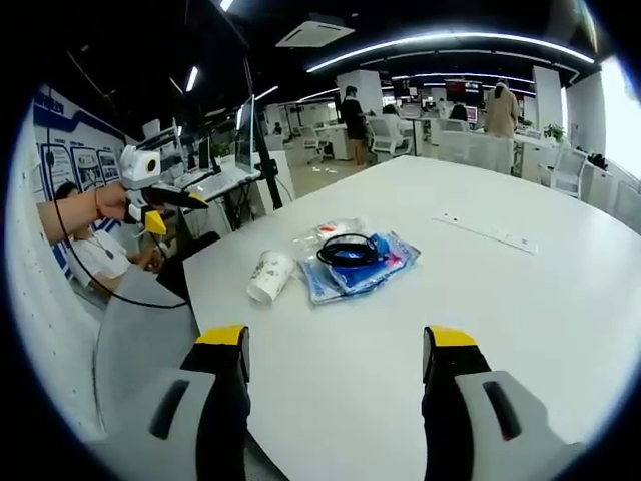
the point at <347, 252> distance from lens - 41.9 cm
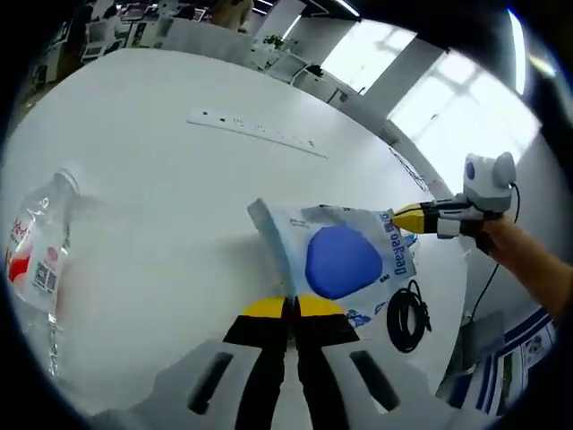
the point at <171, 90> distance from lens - 25.6 cm
